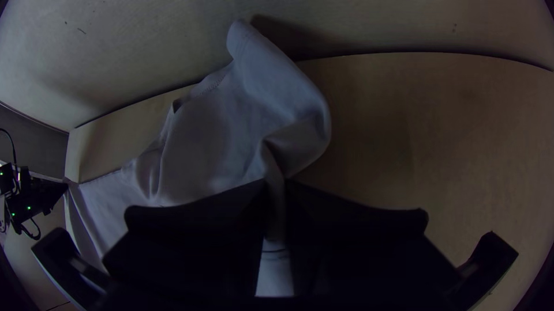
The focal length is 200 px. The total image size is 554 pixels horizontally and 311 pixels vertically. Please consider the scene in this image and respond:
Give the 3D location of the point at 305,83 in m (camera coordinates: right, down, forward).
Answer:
(0.017, -0.027, 0.109)

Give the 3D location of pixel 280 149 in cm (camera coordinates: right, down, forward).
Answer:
(0.3, 1.0, 10.7)

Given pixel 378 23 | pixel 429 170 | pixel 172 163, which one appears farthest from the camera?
pixel 172 163

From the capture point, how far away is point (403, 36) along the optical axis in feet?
0.396

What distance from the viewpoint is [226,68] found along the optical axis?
152 mm

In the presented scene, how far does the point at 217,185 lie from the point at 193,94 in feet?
0.260

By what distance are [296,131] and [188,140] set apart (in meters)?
0.086

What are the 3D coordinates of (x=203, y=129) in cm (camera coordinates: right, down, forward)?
(-5.5, -0.1, 14.4)

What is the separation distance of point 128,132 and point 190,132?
141 mm

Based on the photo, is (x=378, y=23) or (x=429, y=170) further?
(x=378, y=23)

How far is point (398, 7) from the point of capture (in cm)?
9.7

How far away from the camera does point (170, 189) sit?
0.134 metres

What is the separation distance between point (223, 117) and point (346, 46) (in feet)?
0.372

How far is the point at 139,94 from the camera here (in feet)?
0.740

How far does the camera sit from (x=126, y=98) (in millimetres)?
237

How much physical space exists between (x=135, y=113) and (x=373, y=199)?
0.271 metres

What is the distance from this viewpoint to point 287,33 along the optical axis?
0.452ft

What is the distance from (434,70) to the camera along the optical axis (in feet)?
0.355

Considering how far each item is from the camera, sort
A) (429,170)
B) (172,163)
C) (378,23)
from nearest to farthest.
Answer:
(429,170) → (378,23) → (172,163)

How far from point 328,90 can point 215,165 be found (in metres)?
0.096

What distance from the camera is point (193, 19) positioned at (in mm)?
123

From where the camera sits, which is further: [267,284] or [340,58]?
[340,58]
